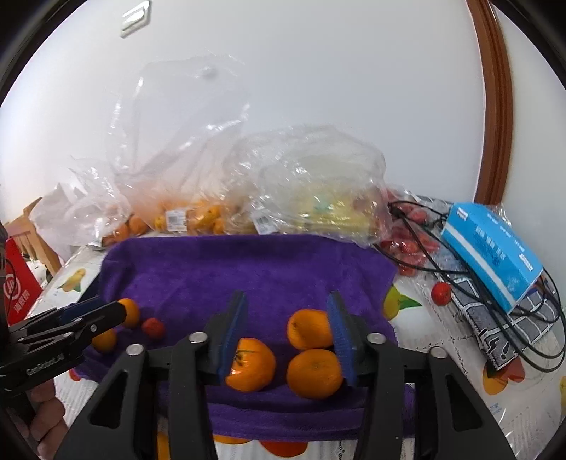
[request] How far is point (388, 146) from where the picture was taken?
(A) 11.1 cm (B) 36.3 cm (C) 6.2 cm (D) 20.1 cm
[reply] B
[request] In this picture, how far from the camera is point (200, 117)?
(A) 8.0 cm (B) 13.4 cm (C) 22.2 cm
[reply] C
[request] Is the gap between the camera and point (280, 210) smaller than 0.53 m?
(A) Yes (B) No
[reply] A
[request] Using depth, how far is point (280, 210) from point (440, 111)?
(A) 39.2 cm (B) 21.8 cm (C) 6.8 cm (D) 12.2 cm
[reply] A
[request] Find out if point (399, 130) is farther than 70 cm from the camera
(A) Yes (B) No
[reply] B
